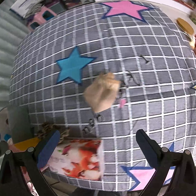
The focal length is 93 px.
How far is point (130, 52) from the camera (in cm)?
20.6
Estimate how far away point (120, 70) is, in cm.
21.3
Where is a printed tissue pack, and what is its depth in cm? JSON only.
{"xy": [79, 159], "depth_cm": 16.4}
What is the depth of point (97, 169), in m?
0.156
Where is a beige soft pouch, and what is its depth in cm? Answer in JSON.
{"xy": [102, 92], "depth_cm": 18.1}
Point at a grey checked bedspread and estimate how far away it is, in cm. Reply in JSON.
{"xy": [149, 84], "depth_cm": 19.5}
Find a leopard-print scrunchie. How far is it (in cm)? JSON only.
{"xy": [45, 128], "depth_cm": 20.6}
